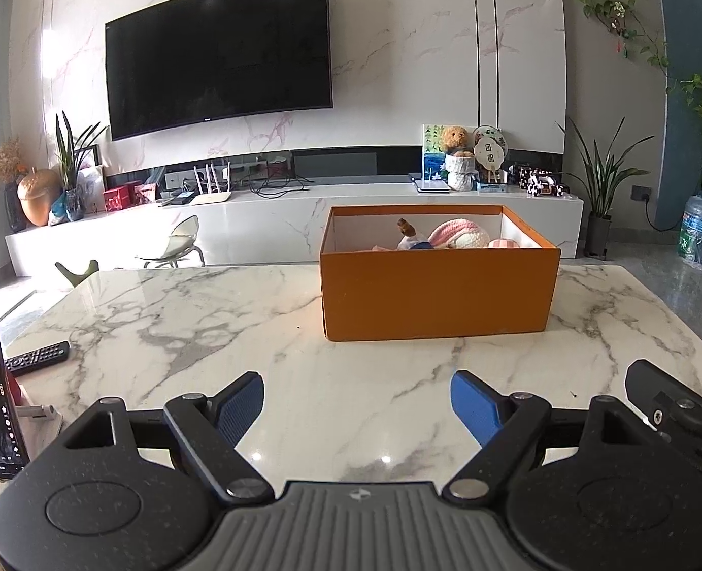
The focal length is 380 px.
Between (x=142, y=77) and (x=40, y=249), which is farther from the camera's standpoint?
(x=40, y=249)

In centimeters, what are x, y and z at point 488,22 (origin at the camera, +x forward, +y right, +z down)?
(143.7, 66.5, -129.4)

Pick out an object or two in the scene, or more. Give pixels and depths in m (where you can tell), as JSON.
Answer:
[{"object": "remote", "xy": [38, 356], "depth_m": 0.418}, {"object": "orange box", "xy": [439, 294], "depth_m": 0.441}, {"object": "marble table", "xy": [205, 314], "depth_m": 0.549}, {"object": "stand", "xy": [42, 427]}]

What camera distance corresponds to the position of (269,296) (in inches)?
23.34

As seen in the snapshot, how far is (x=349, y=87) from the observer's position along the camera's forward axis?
164.4 cm

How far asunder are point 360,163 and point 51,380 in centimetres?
168.0

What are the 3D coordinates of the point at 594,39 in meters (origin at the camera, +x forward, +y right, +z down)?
(1.411, 1.311, -1.342)

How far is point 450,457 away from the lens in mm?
304

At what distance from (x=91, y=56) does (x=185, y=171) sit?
3.377ft

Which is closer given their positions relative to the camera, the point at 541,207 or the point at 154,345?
the point at 154,345

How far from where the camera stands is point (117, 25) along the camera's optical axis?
1.354 metres

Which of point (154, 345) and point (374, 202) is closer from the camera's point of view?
point (154, 345)

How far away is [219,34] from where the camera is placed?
142.1 cm

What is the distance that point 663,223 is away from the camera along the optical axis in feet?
5.981

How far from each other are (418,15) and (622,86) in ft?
3.988

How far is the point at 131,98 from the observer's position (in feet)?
5.093

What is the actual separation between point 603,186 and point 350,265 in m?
1.765

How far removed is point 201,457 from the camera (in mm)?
69
